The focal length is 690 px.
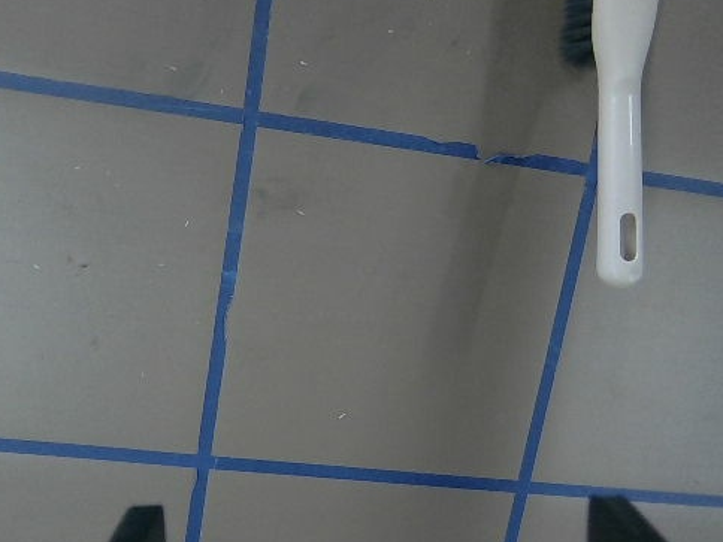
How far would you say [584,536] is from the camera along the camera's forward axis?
0.547 metres

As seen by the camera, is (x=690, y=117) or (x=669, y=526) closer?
(x=690, y=117)

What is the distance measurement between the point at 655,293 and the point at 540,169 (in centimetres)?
12.9

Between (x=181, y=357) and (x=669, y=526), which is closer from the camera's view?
(x=181, y=357)

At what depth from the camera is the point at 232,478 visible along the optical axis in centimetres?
48.5

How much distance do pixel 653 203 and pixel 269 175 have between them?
26.8 centimetres

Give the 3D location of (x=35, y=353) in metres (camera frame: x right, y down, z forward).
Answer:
(-0.214, 0.054, 0.442)

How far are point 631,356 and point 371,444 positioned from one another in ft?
0.658

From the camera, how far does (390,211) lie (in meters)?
0.465

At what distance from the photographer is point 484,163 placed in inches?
18.47

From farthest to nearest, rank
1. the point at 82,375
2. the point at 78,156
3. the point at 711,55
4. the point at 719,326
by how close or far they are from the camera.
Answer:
1. the point at 719,326
2. the point at 711,55
3. the point at 82,375
4. the point at 78,156

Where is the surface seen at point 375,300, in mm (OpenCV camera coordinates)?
(10, 20, 476)

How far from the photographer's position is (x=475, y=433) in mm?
511

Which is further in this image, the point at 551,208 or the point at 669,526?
the point at 669,526

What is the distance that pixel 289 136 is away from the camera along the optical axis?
0.442 m

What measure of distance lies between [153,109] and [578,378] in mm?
351

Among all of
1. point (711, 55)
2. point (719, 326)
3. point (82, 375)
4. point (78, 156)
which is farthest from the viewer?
point (719, 326)

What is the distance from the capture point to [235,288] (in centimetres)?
45.7

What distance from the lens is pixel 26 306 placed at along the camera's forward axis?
435mm

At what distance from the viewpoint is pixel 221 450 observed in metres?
0.479

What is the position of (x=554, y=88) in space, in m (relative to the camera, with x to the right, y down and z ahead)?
(0.128, -0.121, 0.467)

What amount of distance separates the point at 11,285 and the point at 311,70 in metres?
0.236

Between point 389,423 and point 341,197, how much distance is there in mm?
165
